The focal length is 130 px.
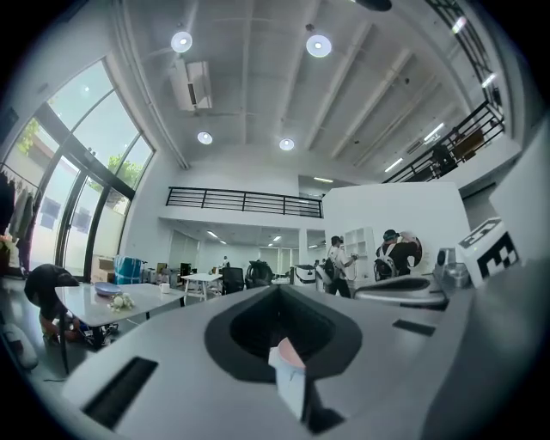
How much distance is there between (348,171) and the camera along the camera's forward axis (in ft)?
19.09

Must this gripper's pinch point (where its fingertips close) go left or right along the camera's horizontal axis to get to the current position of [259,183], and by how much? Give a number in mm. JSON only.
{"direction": "left", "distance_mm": 623}

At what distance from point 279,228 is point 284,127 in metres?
4.02

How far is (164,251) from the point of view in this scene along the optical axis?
4124 millimetres

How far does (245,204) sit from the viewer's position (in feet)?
14.96

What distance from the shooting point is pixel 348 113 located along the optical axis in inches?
146.88

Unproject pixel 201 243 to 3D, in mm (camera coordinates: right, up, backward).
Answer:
(-4205, -1209, -6734)

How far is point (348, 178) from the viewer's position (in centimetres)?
569.4

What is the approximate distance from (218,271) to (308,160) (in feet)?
18.56

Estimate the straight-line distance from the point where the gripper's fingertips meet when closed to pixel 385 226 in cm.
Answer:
307.7

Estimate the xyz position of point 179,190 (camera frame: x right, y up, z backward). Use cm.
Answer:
(-374.4, 124.5, -429.0)

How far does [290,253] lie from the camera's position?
7860mm

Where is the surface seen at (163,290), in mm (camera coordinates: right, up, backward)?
(-1104, -669, -956)

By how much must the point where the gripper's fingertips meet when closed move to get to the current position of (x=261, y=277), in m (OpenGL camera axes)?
(-0.124, -0.399, -0.908)

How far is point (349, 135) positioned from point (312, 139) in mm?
1592

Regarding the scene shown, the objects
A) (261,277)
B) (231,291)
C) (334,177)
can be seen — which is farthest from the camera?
(334,177)

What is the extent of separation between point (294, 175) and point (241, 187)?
2.23 metres

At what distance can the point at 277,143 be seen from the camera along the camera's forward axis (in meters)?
5.12

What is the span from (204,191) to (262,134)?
3.27 meters

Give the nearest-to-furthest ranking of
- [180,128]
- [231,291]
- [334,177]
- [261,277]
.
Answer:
[261,277], [231,291], [180,128], [334,177]

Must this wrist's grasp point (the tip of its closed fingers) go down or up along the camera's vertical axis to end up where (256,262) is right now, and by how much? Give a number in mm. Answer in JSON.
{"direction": "down", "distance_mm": 278}

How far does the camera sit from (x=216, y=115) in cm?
364.1

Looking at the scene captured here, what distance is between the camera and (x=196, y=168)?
4682 millimetres

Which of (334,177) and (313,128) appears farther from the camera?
(334,177)

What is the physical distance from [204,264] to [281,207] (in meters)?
5.33

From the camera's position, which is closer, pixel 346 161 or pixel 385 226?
pixel 385 226
